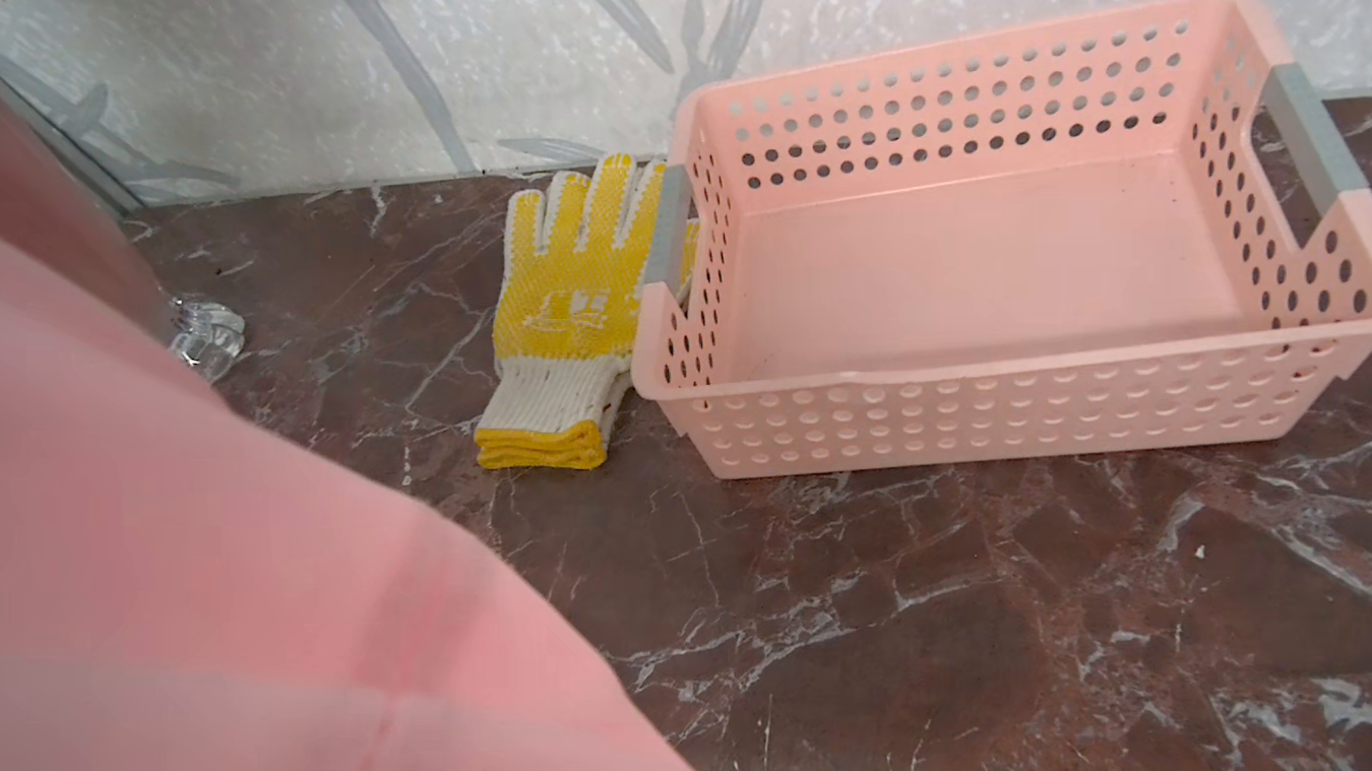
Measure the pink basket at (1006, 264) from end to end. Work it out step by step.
True span ≈ 30.1 cm
Edge pixels: (639, 327), (1369, 190)
Span in the image = sqrt((1369 - 639)^2 + (327 - 190)^2) = 743 px
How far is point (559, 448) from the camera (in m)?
0.375
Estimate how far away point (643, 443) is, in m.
0.385
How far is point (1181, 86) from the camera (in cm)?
37.7
